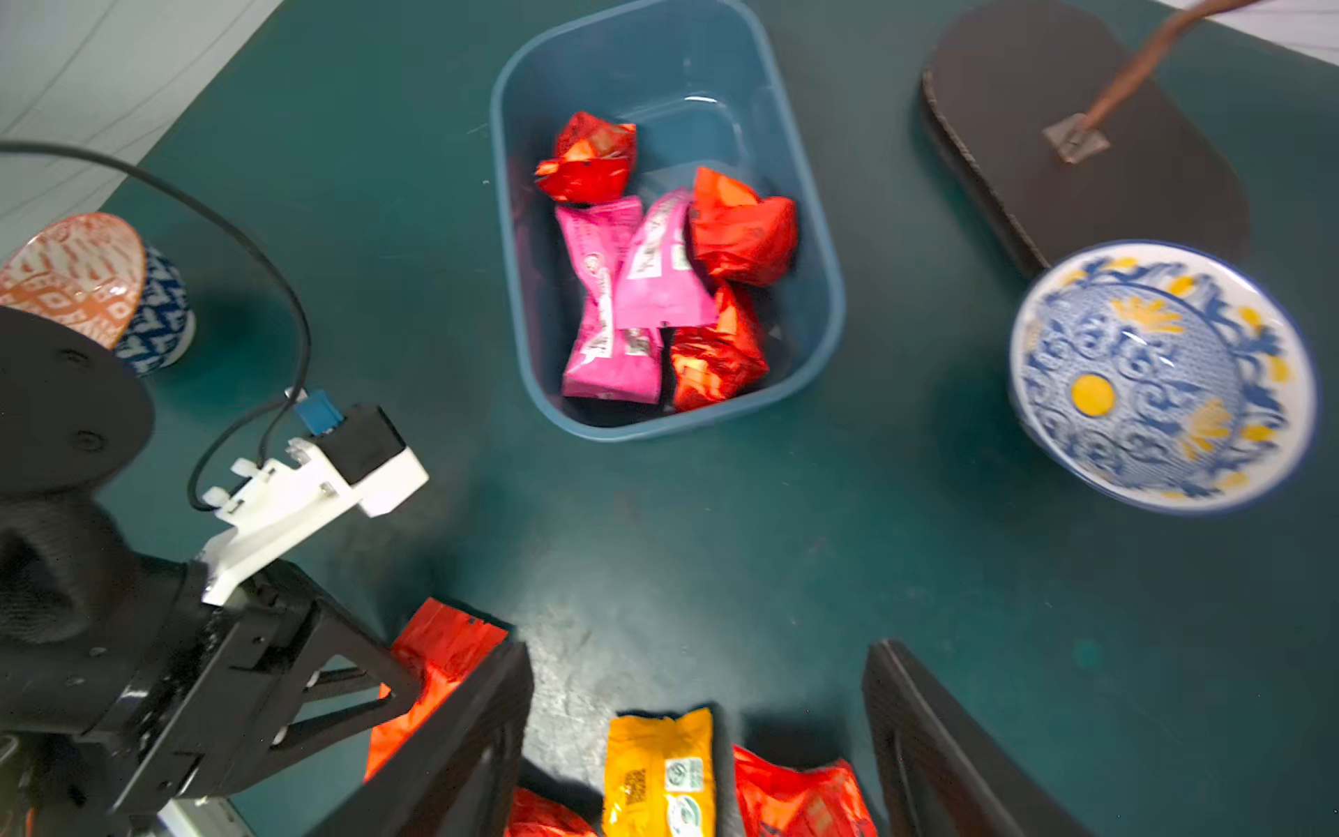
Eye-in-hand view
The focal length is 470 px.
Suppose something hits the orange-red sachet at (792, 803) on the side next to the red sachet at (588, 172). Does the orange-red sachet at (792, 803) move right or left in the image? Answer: Right.
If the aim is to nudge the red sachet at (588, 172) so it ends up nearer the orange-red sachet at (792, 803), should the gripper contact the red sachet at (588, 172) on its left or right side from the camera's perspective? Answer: Left.
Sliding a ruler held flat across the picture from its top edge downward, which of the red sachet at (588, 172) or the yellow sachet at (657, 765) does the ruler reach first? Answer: The red sachet.
